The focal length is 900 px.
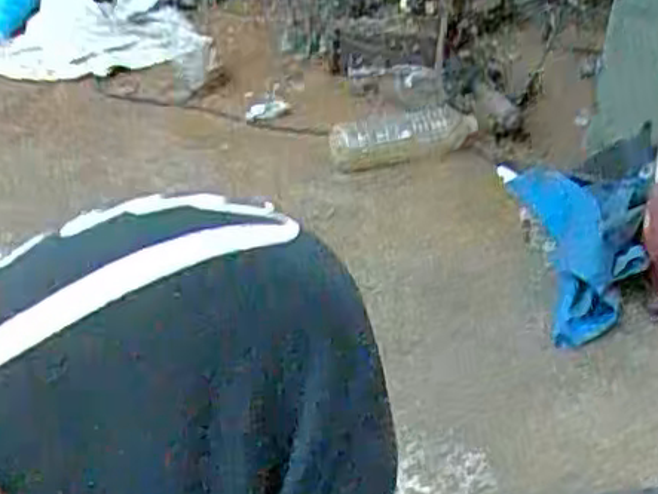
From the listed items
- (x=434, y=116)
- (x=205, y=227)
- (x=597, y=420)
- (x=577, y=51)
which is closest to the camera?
(x=205, y=227)

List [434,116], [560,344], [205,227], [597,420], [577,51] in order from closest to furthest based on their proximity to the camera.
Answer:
[205,227] → [597,420] → [560,344] → [434,116] → [577,51]

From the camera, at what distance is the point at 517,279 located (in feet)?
3.982

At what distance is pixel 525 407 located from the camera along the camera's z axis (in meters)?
1.052

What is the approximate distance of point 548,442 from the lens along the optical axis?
1.019 metres

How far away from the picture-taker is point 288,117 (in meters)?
1.493

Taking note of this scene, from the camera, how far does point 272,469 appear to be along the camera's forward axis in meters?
0.264

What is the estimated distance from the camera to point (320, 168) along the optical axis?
4.885 ft

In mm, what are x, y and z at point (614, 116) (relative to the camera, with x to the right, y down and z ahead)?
(440, -202, 1367)

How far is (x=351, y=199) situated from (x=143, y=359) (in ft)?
3.748

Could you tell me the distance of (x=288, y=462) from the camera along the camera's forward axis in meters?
0.265

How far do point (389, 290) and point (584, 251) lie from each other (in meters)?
0.269

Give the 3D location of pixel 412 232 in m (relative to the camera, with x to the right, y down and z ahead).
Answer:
(0.124, -0.022, 1.326)

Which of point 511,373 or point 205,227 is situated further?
point 511,373

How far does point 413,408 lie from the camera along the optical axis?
104.6 cm

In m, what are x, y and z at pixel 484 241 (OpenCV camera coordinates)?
(0.223, -0.008, 1.273)

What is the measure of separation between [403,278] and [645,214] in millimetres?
338

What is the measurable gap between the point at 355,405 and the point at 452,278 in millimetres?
994

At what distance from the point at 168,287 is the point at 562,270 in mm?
999

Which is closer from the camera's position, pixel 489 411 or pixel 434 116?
pixel 489 411

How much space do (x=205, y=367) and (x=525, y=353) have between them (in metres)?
0.947

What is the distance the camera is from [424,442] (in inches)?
39.50
